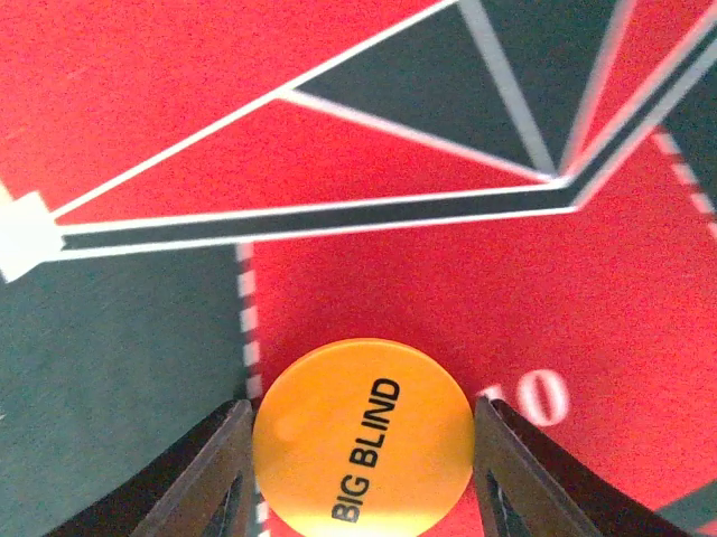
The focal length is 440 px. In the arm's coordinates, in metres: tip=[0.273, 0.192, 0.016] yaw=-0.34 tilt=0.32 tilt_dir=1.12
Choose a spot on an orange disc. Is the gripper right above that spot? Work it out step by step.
Orange disc: pixel (364, 424)
Going straight down, the gripper lands at: (363, 426)
Offset right in the image ≈ 0.000 m
Offset up in the image ≈ 0.003 m
Image right, in the arm's axes = (cos(yaw), sin(yaw)) = (cos(-0.34), sin(-0.34)) = (0.943, -0.333)
Image up, in the arm's axes = (-sin(yaw), cos(yaw)) = (0.333, 0.943)
Move = offset right · image right + offset up · image up = 0.000 · (0.943, -0.333) + 0.003 · (0.333, 0.943) = (0.001, 0.003) m
Goal = tip + move = (0.273, 0.192) + (0.001, 0.003) = (0.274, 0.195) m
Distance to move = √(0.001² + 0.003²) = 0.003 m
Lined up (within 0.02 m)? 0.003 < 0.02, so yes
